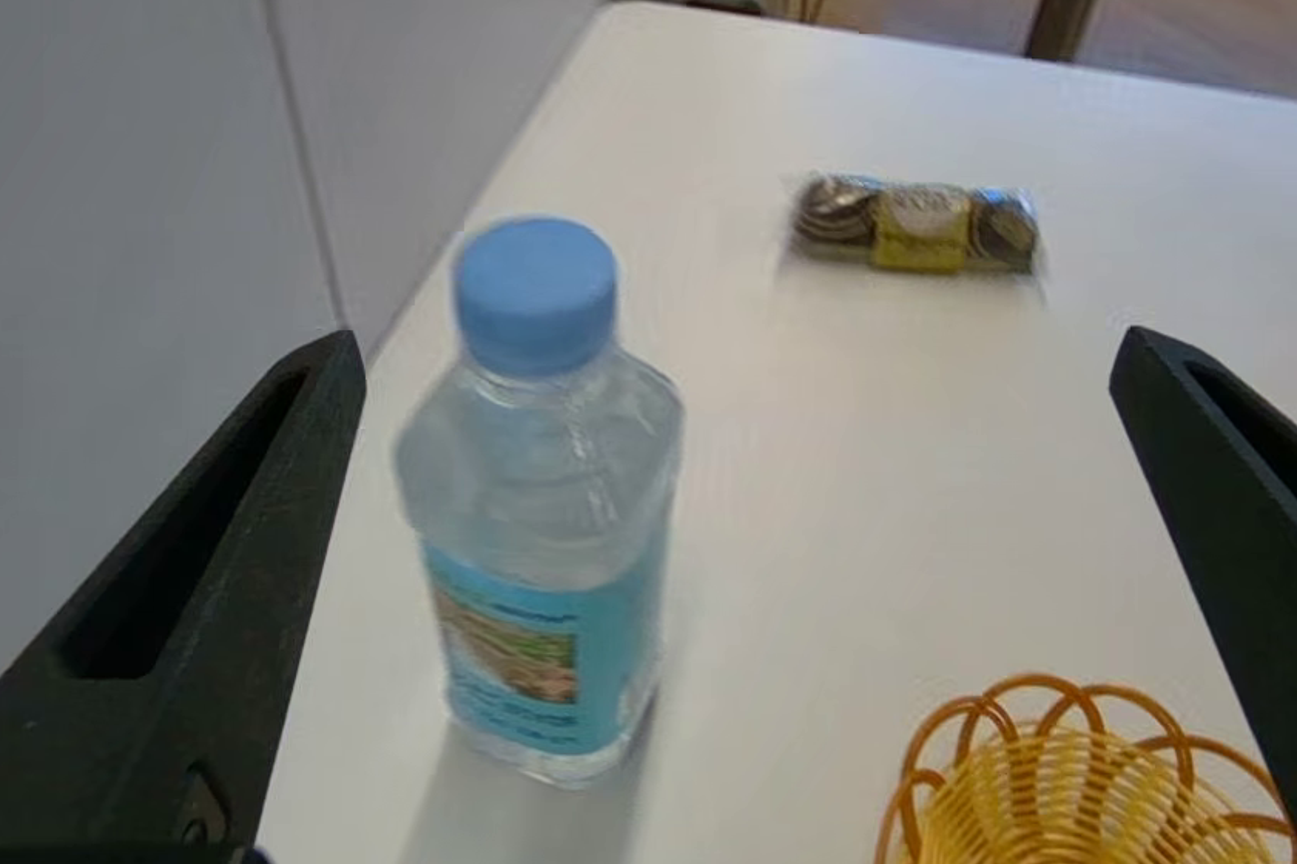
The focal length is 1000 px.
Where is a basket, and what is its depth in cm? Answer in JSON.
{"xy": [1055, 821], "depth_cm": 26.7}
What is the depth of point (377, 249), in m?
0.40
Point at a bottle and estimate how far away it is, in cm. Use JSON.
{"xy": [542, 440], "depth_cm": 20.4}
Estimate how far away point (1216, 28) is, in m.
2.16
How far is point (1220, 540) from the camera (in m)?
0.10
